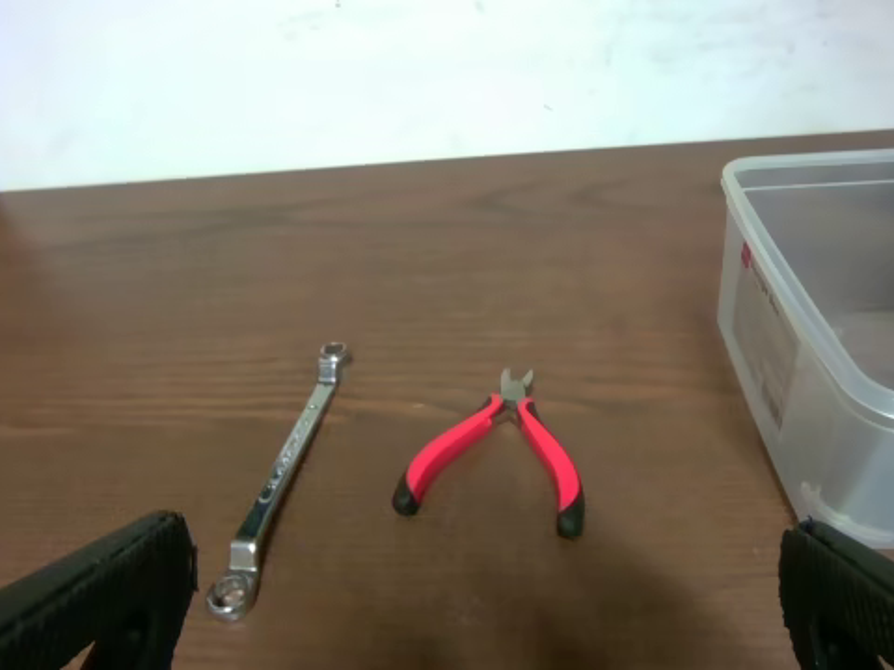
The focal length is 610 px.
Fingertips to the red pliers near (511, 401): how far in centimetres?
23.4
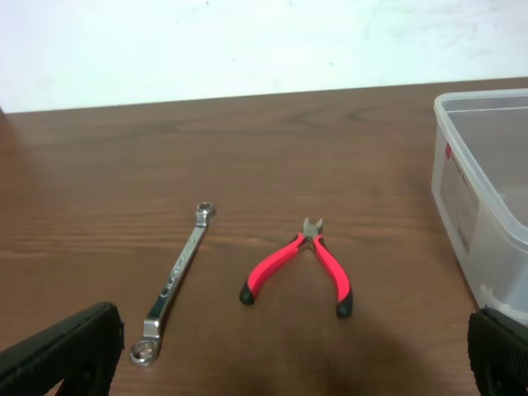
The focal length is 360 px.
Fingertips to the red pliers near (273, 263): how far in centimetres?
20.6
